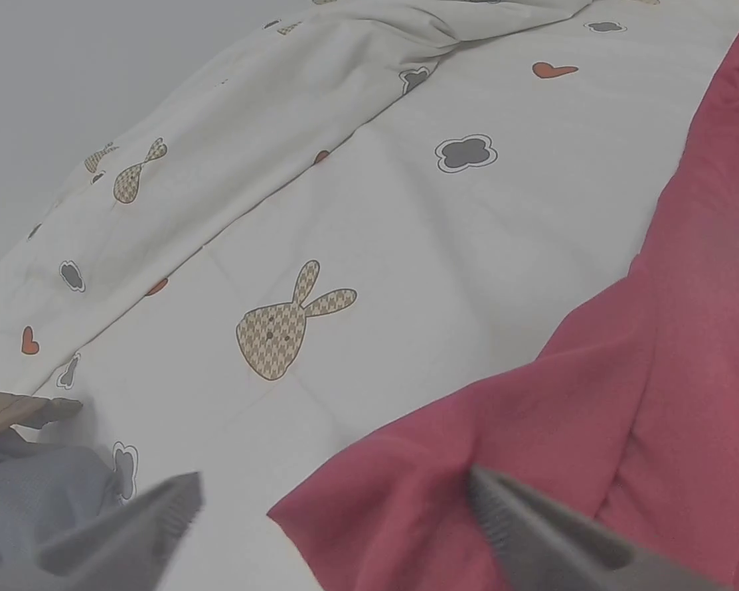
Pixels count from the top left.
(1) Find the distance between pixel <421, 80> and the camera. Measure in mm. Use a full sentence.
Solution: Measured from the camera, pixel <421, 80> is 336 mm away.
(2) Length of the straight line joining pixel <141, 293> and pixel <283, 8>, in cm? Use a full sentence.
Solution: From pixel <141, 293> to pixel <283, 8> it is 75.6 cm.
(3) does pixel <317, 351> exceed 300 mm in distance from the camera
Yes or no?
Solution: No
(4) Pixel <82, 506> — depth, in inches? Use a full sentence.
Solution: Seen from the camera, pixel <82, 506> lies at a depth of 5.9 in.
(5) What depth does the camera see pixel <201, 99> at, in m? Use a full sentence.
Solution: Looking through the camera, pixel <201, 99> is about 0.312 m away.
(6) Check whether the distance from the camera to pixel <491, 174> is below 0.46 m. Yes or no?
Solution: Yes
